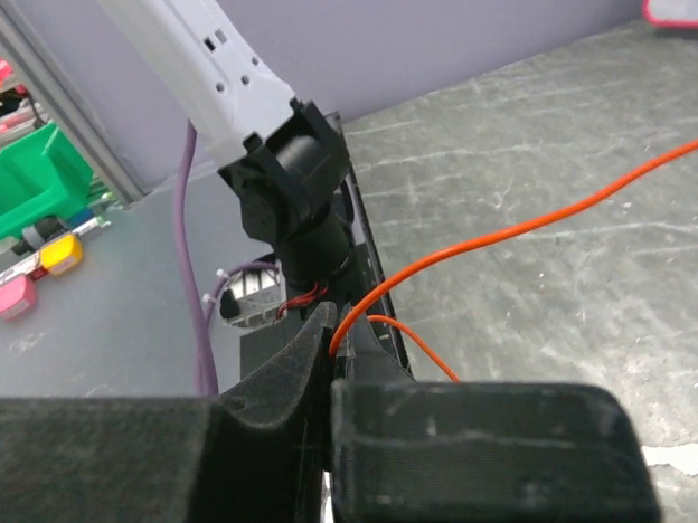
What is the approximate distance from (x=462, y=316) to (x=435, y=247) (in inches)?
3.29

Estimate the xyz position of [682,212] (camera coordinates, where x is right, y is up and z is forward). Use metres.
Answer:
(0.264, 0.038, 0.373)

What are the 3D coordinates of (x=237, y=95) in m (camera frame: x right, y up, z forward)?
(-0.072, 0.107, 0.314)

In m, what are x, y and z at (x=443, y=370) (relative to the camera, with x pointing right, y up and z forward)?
(0.066, -0.076, 0.337)

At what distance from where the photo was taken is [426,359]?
1.159ft

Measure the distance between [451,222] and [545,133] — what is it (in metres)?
0.155

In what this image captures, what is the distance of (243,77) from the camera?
318 millimetres

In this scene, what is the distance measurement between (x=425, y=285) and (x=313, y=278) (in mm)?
95

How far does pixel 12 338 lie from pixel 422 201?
0.462 m

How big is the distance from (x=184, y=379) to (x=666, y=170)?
449 millimetres

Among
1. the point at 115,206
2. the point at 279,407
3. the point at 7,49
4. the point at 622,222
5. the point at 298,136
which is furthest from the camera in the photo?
the point at 115,206

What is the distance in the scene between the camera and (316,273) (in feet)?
1.358

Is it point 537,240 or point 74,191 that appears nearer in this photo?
point 537,240

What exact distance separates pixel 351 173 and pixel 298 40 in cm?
19.0

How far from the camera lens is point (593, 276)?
1.175 feet

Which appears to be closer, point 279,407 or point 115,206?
point 279,407

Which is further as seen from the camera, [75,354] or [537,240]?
[75,354]

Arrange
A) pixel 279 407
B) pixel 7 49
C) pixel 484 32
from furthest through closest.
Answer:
pixel 484 32
pixel 7 49
pixel 279 407

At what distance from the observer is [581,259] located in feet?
1.223

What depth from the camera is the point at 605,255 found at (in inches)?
14.46

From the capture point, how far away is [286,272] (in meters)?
0.425

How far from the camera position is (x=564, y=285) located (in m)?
0.360

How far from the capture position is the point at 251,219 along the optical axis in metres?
0.367
